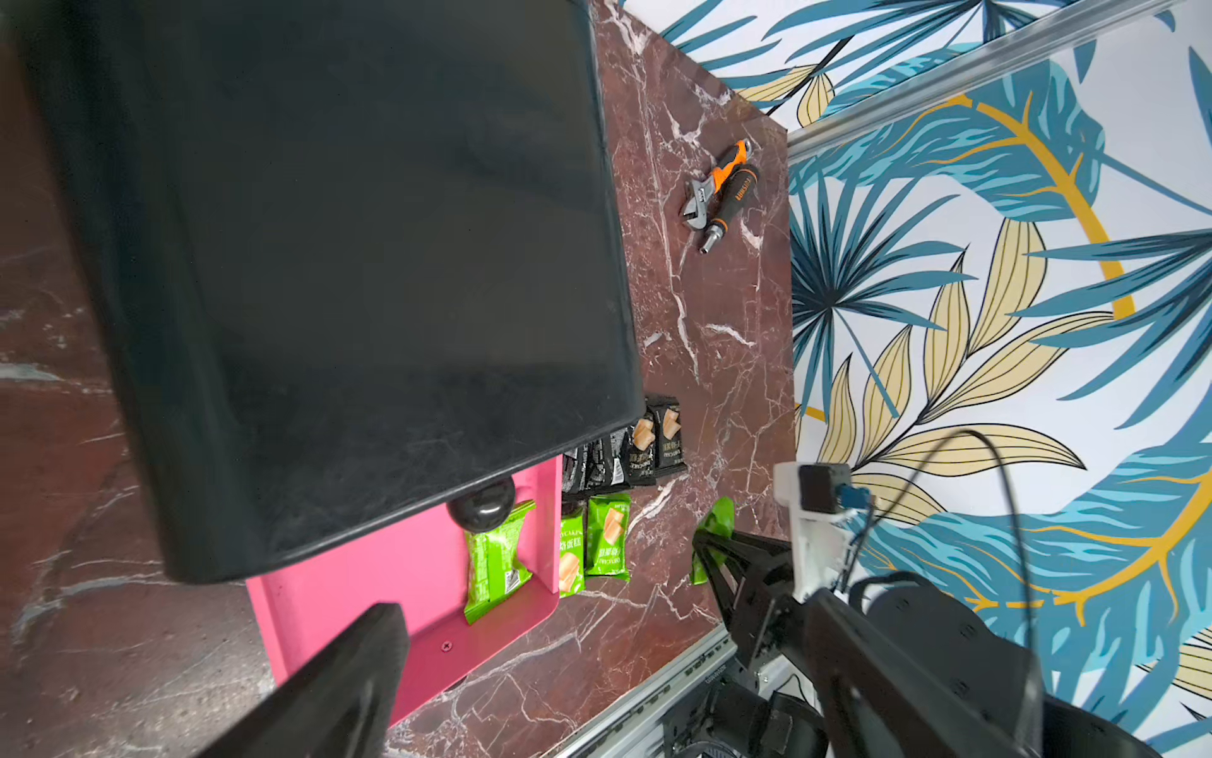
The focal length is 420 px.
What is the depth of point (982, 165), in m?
0.584
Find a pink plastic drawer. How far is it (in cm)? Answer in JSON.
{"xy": [406, 564], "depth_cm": 29.0}
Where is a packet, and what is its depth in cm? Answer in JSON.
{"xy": [608, 506], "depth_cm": 42.5}
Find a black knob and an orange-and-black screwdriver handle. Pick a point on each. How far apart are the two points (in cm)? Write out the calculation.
Black knob: at (481, 509), depth: about 18.5 cm
Orange-and-black screwdriver handle: at (742, 182), depth: about 57.9 cm
Gap across the image: about 38.8 cm
Depth gap = 57.9 - 18.5 = 39.4 cm
Total distance = sqrt(gap across the image^2 + depth gap^2) = sqrt(38.8^2 + 39.4^2) = 55.3 cm
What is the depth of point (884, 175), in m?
0.674
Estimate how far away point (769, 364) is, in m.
0.681
